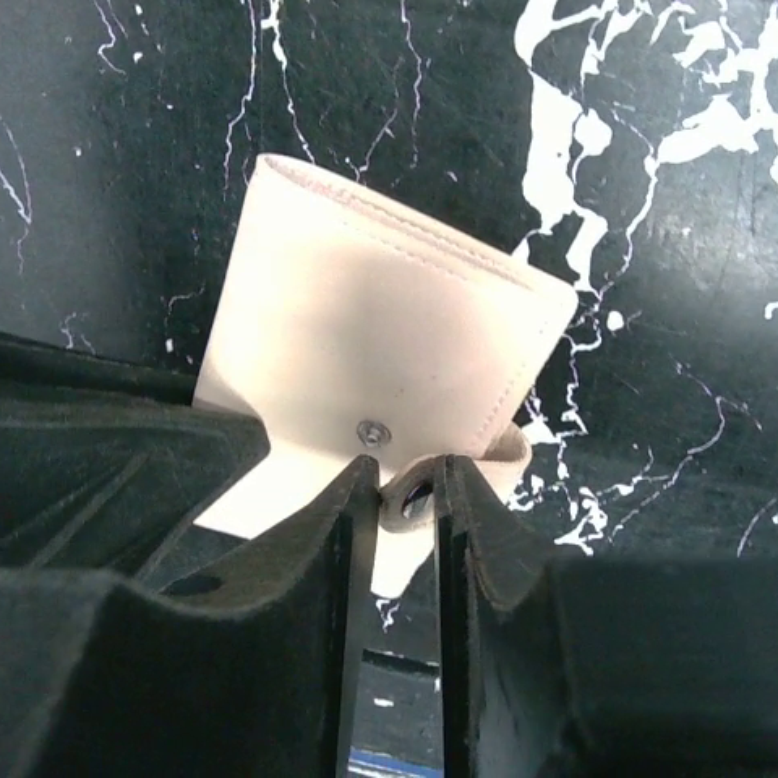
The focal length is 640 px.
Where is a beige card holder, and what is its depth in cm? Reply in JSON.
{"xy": [376, 333], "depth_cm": 14.5}
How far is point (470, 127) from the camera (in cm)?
13.6
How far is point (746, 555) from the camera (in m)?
0.183
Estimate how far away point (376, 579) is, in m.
0.181
